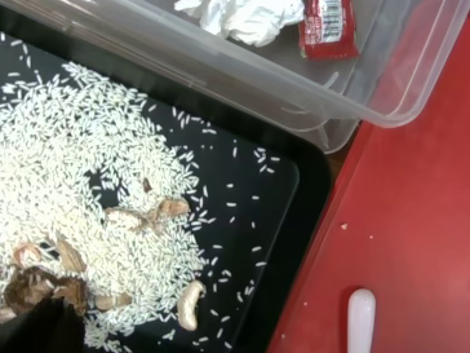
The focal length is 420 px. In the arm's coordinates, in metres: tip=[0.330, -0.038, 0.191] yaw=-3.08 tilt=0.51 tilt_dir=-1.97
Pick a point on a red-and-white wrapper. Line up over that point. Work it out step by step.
Red-and-white wrapper: pixel (328, 23)
Spot straight below the gripper: (210, 221)
Gap right in the image ≈ 0.074 m
Gap up in the image ≈ 0.133 m
Image right, in the arm's axes = (cos(yaw), sin(yaw)) = (cos(-3.08), sin(-3.08)) = (-0.998, -0.062)
Image up, in the arm's axes = (-sin(yaw), cos(yaw)) = (0.062, -0.998)
Move = gap right × image right + gap up × image up = 0.074 × (-0.998, -0.062) + 0.133 × (0.062, -0.998) = (-0.066, -0.137) m
New position = tip + move = (0.330, -0.038) + (-0.066, -0.137) = (0.264, -0.175) m
Length of the move = √((-0.066)² + (-0.137)²) = 0.152 m
Lined up already (within 0.02 m)? 0.152 ≥ 0.02, so no
